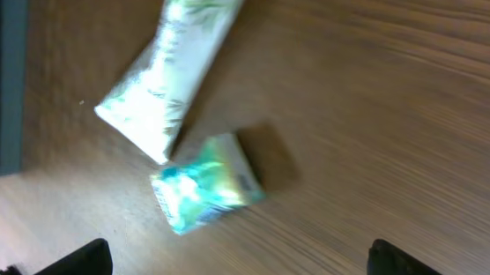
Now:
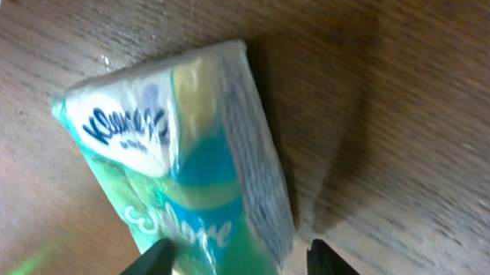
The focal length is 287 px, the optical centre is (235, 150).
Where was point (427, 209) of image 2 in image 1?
[343, 251]
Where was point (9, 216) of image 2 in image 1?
[128, 269]
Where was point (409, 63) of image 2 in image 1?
[320, 189]
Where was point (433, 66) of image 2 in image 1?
[328, 190]
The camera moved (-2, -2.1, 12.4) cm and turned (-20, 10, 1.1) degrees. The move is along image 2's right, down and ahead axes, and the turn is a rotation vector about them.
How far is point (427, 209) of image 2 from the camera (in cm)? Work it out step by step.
Same point in image 1: (343, 251)
Lens distortion: small
With the camera's turn undone = (343, 251) rotated by (20, -10, -1.1) degrees = (285, 143)
Parallax in x = 285 - 427 = -142 px
Pixels from centre = 285 - 235 = 50 px
Depth = (focal length × move right - pixels from centre × move ahead) / parallax = (287 × (-2) - 50 × 12.4) / (-142) = (-574 - 620) / (-142) = -1194 / (-142) = 8.4 cm
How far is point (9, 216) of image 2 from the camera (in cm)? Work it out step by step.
Same point in image 1: (128, 269)
Lens distortion: small
With the camera's turn undone = (128, 269) rotated by (20, -10, -1.1) degrees = (79, 170)
Parallax in x = 79 - 9 = 70 px
Pixels from centre = 79 - 235 = -156 px
Depth = (focal length × move right - pixels from centre × move ahead) / parallax = (287 × (-2) - (-156) × 12.4) / 70 = (-574 - (-1934.4)) / 70 = 1360.4 / 70 = 19.4 cm
